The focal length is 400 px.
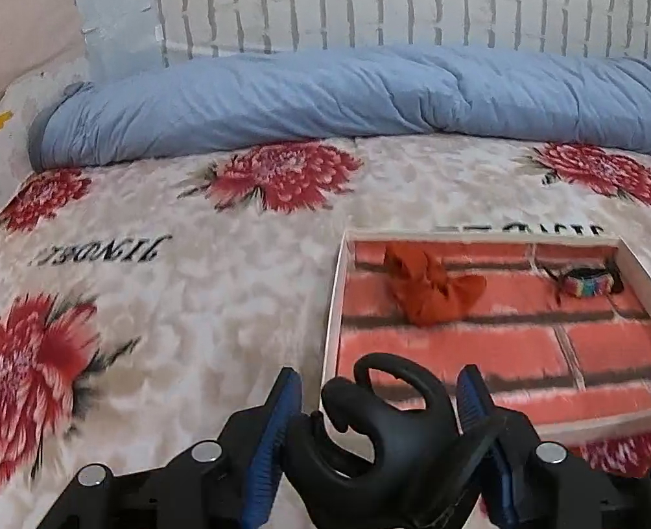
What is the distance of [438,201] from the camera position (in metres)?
0.525

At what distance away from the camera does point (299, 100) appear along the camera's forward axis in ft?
2.355

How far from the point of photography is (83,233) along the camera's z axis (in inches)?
22.52

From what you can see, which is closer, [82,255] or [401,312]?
[401,312]

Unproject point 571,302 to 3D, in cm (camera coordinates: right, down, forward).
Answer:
(24.6, 3.7, 34.8)

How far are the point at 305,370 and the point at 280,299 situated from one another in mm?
94

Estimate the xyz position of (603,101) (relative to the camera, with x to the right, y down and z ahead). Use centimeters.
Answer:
(57.1, -35.6, 64.4)

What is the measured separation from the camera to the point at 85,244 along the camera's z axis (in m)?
0.539

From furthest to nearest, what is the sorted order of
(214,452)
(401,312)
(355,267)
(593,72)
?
(593,72) → (355,267) → (401,312) → (214,452)

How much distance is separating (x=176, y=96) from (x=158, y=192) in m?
0.243

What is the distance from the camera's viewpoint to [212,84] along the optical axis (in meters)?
0.760

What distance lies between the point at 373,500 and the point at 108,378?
334 mm

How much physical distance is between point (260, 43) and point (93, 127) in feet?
1.766

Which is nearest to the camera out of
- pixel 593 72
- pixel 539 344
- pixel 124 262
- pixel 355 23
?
pixel 539 344

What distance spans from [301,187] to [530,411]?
446 millimetres

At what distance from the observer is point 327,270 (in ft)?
1.391

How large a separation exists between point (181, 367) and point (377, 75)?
0.629 meters

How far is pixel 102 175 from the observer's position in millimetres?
782

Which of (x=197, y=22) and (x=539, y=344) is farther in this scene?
(x=197, y=22)

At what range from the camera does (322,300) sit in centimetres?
38.5

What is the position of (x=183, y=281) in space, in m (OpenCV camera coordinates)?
(-0.161, 0.018, 0.434)

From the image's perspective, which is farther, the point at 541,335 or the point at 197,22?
the point at 197,22

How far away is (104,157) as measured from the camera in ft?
2.612
